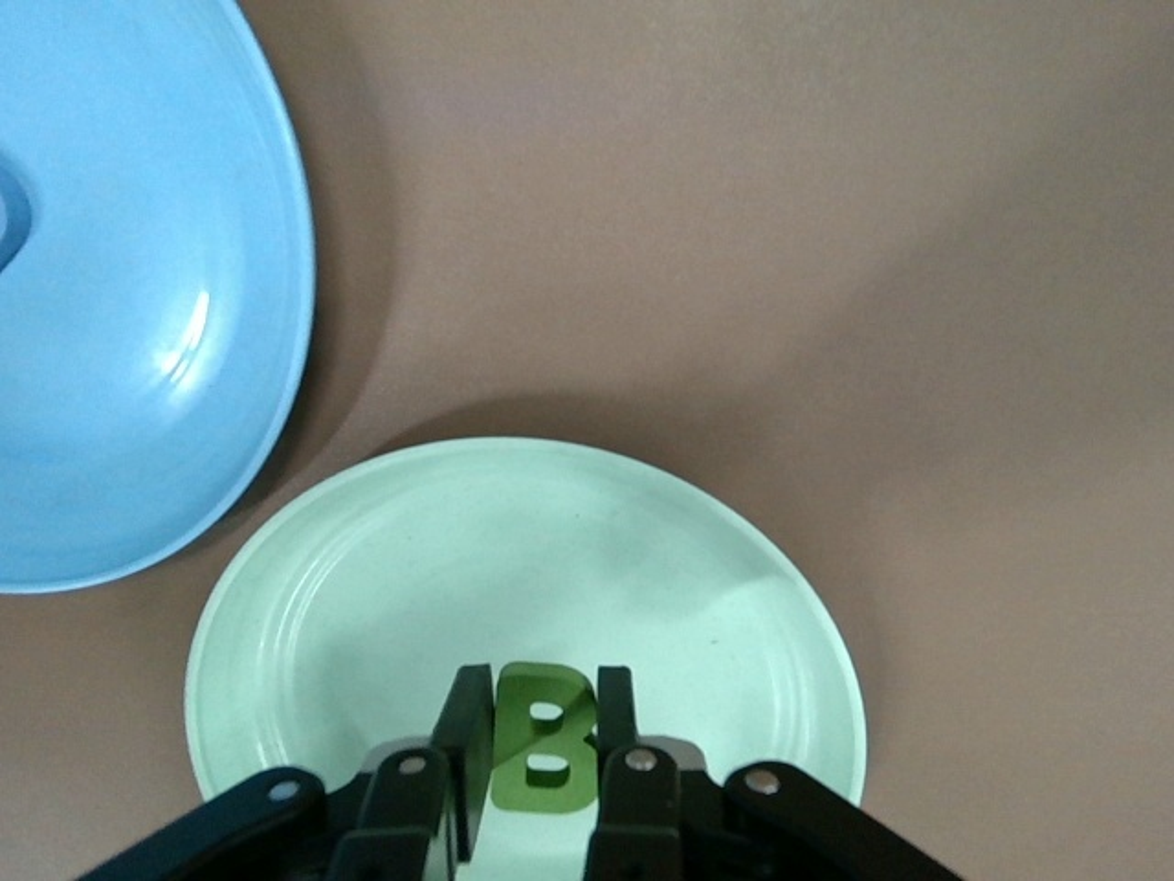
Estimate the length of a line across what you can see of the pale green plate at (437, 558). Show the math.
Actual span ≈ 17.1 cm
Edges: (205, 616), (830, 621)
Span in pixels = √((830 − 205)² + (621 − 616)²) = 625 px
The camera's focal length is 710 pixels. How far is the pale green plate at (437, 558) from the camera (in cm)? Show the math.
Depth = focal length × actual span ÷ span in pixels = 710 × 17.1 ÷ 625 = 19.4 cm
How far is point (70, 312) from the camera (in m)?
0.196
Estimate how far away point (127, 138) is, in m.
0.182
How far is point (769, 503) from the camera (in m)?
0.207
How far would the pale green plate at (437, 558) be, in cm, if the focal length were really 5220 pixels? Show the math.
Depth = focal length × actual span ÷ span in pixels = 5220 × 17.1 ÷ 625 = 142.8 cm
